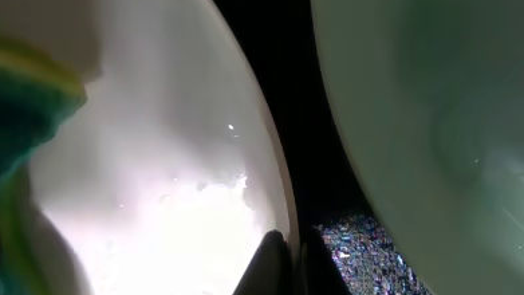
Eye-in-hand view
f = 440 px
[request] left or right of the jaws: the white plate at <161, 187>
Format: JSON
[reply] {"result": "left"}
[request] how much up/down does the arm need to go, in the gripper's frame, to face the white plate at <161, 187> straight on
Give it in cm. Format: JSON Count up as positive.
[reply] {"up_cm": 0.8}
